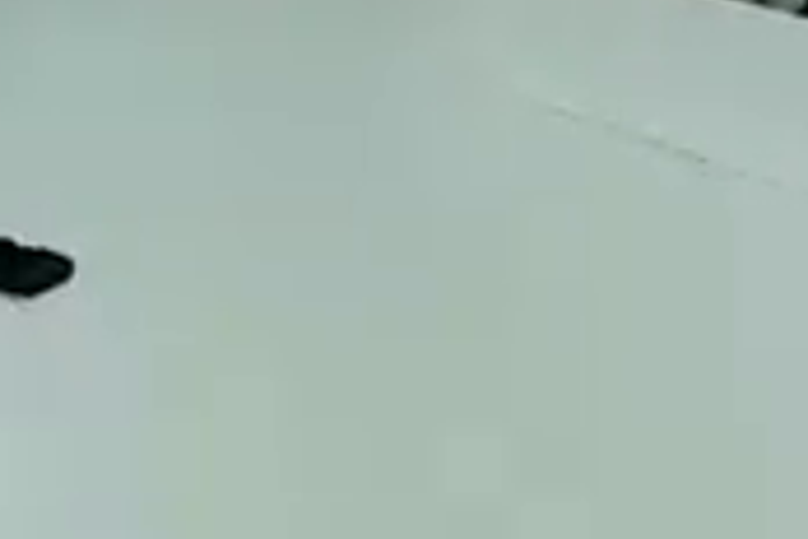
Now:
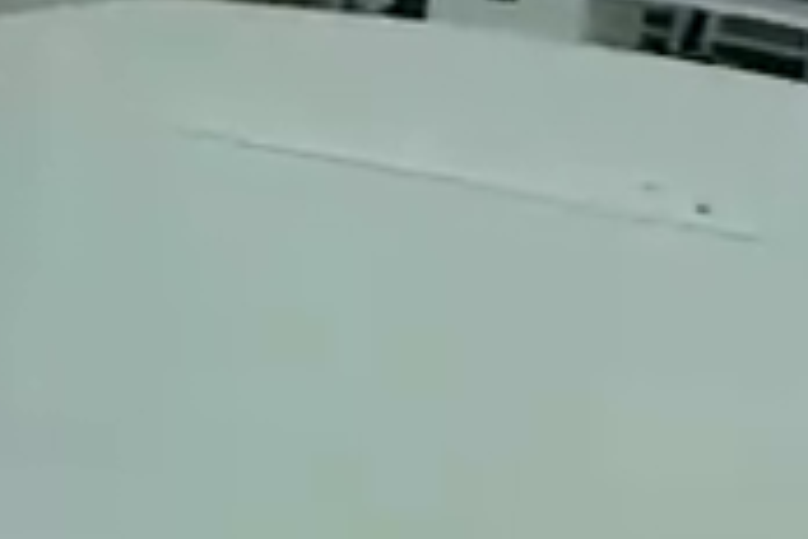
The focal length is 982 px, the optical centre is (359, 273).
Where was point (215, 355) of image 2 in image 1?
[389, 321]
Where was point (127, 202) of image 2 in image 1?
[391, 151]
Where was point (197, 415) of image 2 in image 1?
[329, 380]
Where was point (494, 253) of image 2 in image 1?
[759, 265]
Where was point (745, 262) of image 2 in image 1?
out of view
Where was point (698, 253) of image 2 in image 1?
out of view
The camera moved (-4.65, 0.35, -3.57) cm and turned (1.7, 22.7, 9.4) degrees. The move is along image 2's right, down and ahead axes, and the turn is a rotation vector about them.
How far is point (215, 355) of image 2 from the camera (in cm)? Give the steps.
Match in image 1: (389, 321)
Lens distortion: small
With the camera's turn undone = (389, 321) rotated by (-1.7, -22.7, -9.4) degrees = (-5, 383)
Disparity in x = -5 − 215 = -220 px
Pixels from centre = -5 − 359 = -364 px
Depth = (focal length × move right − pixels from centre × move ahead) ÷ disparity = (982 × (-4.65) − (-364) × (-3.57)) ÷ (-220) = (-4566.3 − 1299.48) ÷ (-220) = -5865.78 ÷ (-220) = 26.7 cm
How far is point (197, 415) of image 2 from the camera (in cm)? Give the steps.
Match in image 1: (329, 380)
Lens distortion: small
With the camera's turn undone = (329, 380) rotated by (-1.7, -22.7, -9.4) degrees = (-63, 459)
Disparity in x = -63 − 197 = -260 px
Pixels from centre = -63 − 359 = -422 px
Depth = (focal length × move right − pixels from centre × move ahead) ÷ disparity = (982 × (-4.65) − (-422) × (-3.57)) ÷ (-260) = (-4566.3 − 1506.54) ÷ (-260) = -6072.84 ÷ (-260) = 23.4 cm
